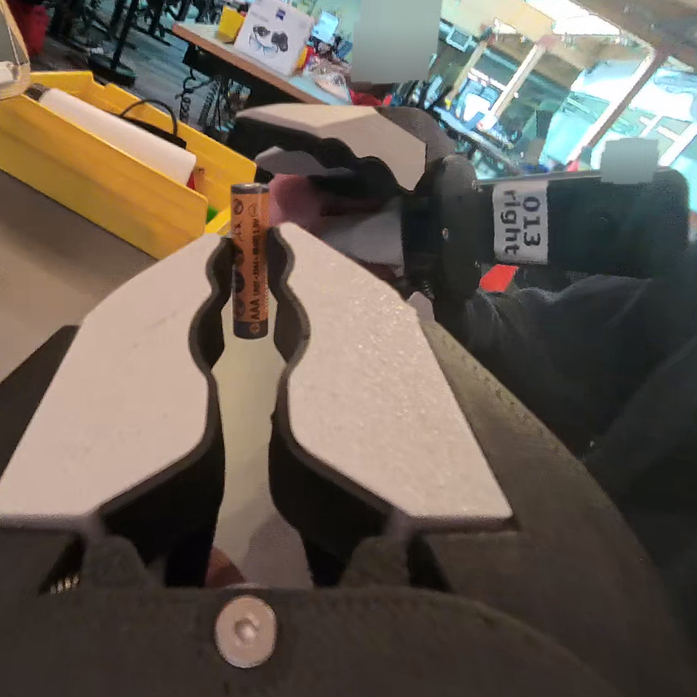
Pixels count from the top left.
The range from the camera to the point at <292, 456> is 0.073 m.
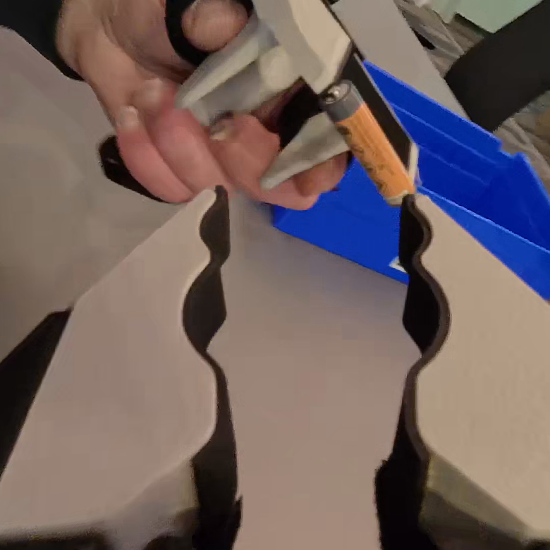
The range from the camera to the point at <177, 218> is 0.119 m.
